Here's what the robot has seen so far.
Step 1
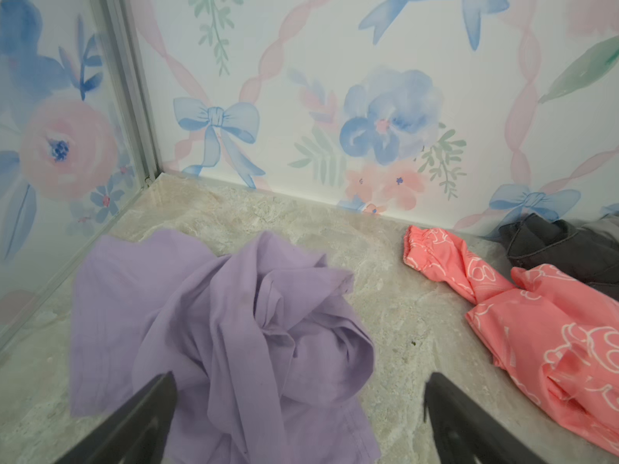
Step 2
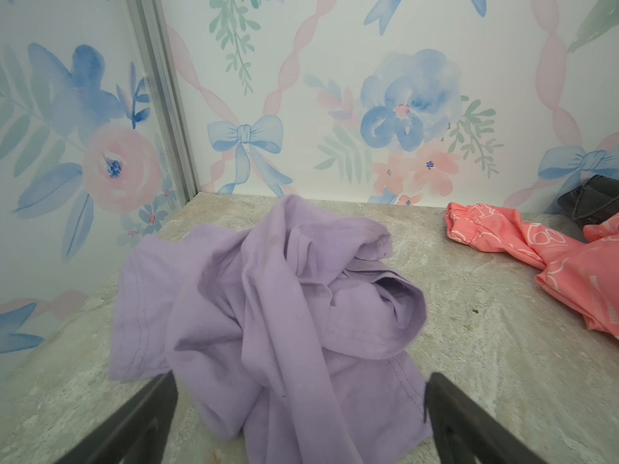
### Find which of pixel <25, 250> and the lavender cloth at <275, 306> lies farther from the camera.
Pixel <25, 250>, it's more distant.

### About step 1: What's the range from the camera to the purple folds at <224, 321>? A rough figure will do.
Depth: 8 inches.

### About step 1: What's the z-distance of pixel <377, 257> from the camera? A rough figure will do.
I'd estimate 16 inches.

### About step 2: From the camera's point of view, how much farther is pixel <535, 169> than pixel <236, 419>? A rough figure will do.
Something like 11 inches.

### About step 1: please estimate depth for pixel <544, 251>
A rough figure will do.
Maybe 15 inches.

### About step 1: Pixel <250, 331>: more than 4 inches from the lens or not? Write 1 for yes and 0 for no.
1

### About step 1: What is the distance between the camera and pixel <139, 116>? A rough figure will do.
I'd say 16 inches.

